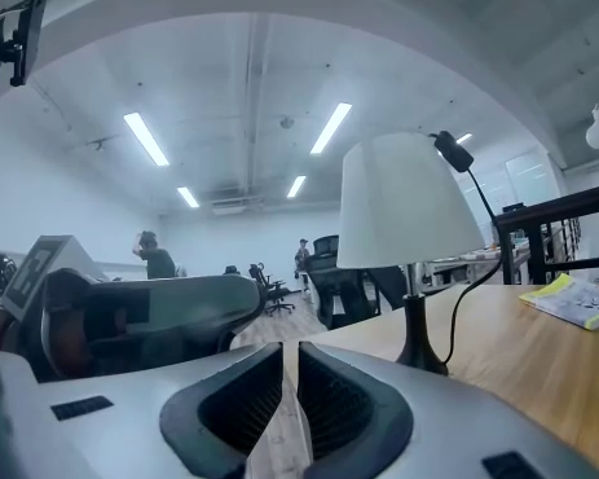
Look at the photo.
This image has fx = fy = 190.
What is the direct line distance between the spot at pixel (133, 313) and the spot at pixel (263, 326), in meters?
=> approx 3.355 m
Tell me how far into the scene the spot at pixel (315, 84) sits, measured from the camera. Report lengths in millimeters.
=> Approximately 2711 mm.
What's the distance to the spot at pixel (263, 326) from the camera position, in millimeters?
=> Estimated at 3066 mm.
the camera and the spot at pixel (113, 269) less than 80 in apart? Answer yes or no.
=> no
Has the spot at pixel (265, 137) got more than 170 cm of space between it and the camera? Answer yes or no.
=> yes
